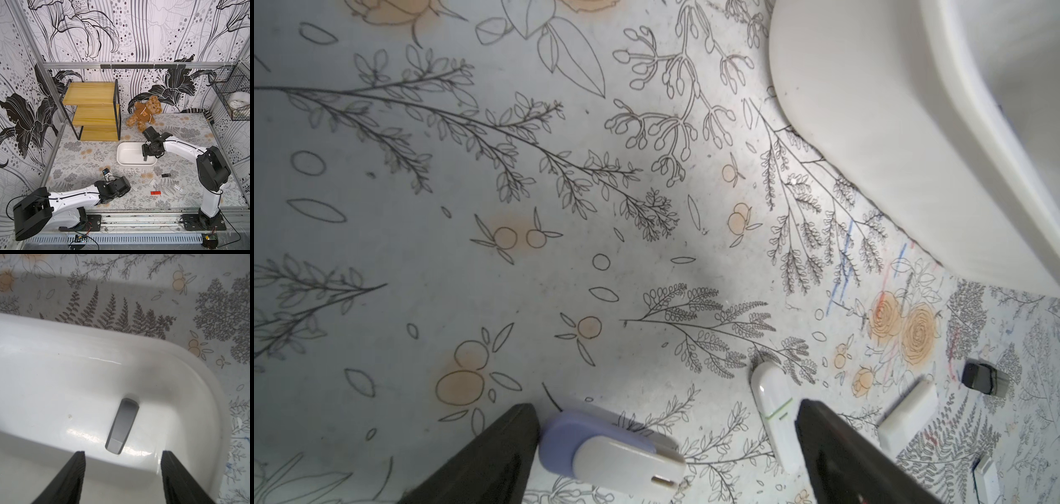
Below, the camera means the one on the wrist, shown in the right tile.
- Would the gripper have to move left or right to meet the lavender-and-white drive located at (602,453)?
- Left
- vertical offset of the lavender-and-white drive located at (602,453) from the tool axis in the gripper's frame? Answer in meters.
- 0.020 m down
